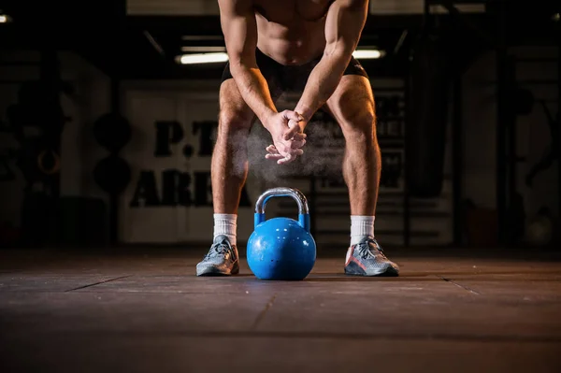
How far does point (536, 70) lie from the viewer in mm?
9289

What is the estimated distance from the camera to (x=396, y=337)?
56.7 inches

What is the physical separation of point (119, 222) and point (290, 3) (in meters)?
6.88

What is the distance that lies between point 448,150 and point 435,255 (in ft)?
14.1

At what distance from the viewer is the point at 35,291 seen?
7.79 feet

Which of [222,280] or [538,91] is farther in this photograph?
[538,91]

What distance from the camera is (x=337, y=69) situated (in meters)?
2.88

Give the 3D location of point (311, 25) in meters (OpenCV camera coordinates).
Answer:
(0.14, -0.72, 3.16)

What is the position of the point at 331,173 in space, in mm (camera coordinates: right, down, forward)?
(661, -170, 9188)

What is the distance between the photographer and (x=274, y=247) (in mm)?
2691

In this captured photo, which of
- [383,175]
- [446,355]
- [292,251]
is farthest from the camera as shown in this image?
[383,175]

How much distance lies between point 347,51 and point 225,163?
0.72 meters

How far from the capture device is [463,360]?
1.23m

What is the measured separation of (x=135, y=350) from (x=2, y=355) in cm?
23

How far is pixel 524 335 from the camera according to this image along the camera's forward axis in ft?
4.85

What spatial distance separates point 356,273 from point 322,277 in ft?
0.58

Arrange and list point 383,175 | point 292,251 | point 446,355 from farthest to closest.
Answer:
point 383,175
point 292,251
point 446,355

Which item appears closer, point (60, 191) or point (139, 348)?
point (139, 348)

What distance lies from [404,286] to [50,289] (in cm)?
124

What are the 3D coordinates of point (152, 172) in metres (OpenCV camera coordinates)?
(-1.71, -0.19, 9.48)

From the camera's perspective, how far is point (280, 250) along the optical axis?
8.84ft

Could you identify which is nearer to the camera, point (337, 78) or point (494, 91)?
point (337, 78)

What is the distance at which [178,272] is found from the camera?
3.30 metres
